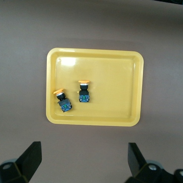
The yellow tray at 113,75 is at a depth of 21.3 inches.
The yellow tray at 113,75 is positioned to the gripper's right.
